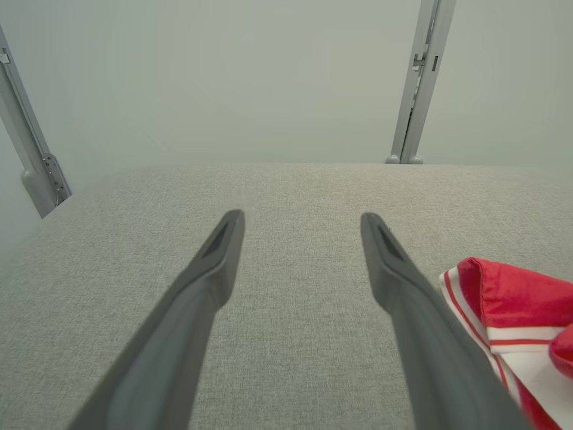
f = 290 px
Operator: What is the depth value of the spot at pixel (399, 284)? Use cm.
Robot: Relative to the camera, the spot at pixel (399, 284) sits at a depth of 8.0 centimetres.
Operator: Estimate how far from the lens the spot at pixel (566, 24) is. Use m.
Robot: Along the camera's viewing axis, the spot at pixel (566, 24) is 0.628 metres out.
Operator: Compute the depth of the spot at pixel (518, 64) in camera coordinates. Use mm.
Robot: The range from the camera to the spot at pixel (518, 64) is 683 millimetres.
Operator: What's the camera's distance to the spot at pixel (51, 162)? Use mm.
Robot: The depth of the spot at pixel (51, 162) is 837 millimetres.
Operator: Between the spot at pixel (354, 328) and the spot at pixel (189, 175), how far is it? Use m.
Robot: The 3D distance between the spot at pixel (189, 175) and the spot at pixel (354, 328) comes to 0.324 metres.
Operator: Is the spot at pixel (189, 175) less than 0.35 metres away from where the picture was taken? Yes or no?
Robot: no
